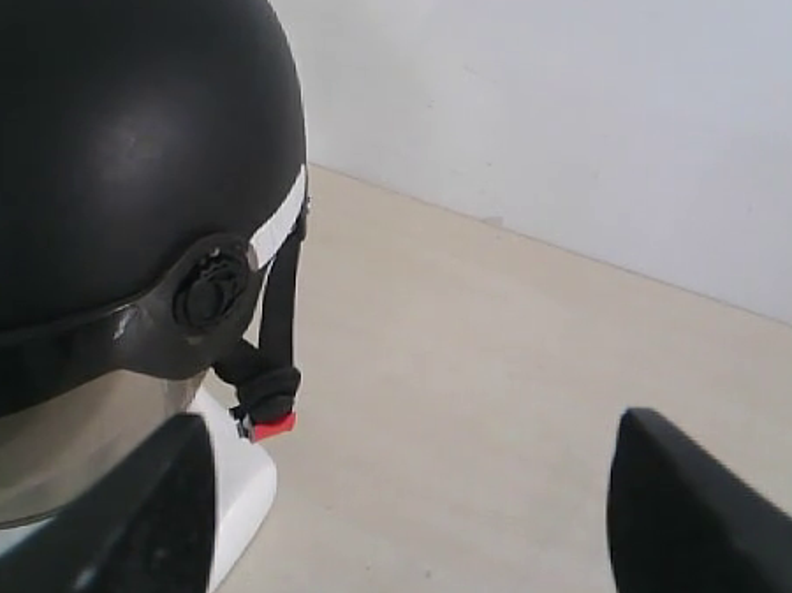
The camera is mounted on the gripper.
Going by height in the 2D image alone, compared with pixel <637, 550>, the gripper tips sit higher.
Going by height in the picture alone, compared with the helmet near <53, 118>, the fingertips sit lower.
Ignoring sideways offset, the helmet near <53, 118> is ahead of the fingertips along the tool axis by 18.2 cm.
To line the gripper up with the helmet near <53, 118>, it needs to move 11.7 cm to the left.
